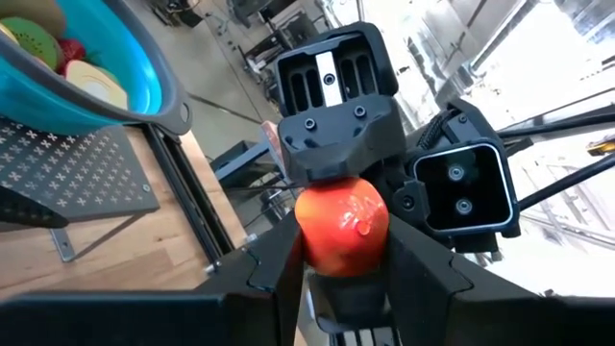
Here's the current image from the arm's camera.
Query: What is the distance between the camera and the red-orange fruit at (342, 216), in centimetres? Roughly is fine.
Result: About 9 cm.
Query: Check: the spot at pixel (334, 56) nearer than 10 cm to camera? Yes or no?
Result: No.
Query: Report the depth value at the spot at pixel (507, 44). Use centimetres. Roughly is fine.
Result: About 306 cm.
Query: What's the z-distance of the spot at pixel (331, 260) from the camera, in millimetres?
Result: About 87 mm.
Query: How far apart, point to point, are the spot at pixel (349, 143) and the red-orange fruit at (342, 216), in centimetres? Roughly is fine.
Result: About 4 cm.
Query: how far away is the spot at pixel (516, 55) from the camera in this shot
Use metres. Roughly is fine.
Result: About 2.98 m.
